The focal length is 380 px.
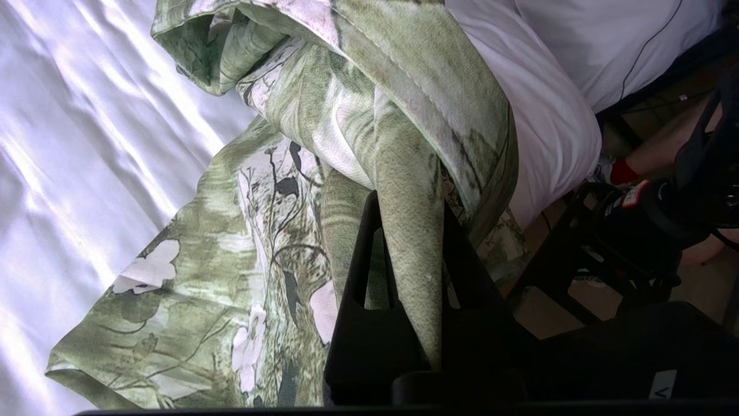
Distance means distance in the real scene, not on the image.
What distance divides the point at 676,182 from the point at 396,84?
0.425 m

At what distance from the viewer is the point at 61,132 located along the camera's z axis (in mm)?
292

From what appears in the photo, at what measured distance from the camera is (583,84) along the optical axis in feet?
3.396

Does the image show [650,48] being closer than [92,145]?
No

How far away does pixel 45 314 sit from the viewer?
25.7 cm

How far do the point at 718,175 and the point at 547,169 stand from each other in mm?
189

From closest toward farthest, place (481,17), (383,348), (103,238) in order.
1. (383,348)
2. (103,238)
3. (481,17)

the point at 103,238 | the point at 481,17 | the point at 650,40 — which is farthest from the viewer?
the point at 650,40

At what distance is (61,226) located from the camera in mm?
271

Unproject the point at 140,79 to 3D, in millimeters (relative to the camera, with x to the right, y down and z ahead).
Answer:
(-200, -118, 327)

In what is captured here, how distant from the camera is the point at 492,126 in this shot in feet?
0.321

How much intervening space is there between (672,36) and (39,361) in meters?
1.326

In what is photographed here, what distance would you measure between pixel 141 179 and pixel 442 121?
0.291 metres

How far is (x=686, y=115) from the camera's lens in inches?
43.20

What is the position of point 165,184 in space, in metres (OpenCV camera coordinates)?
(-0.165, -0.024, 0.305)

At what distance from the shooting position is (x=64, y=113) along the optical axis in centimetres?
29.7

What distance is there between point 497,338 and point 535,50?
0.591 m

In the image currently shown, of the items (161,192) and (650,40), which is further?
(650,40)

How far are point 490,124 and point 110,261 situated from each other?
28.9 centimetres

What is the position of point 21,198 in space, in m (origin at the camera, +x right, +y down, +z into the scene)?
(-0.249, -0.011, 0.268)

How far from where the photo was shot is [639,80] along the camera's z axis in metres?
1.024

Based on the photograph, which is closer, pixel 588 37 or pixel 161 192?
pixel 161 192

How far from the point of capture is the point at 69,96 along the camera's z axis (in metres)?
0.303
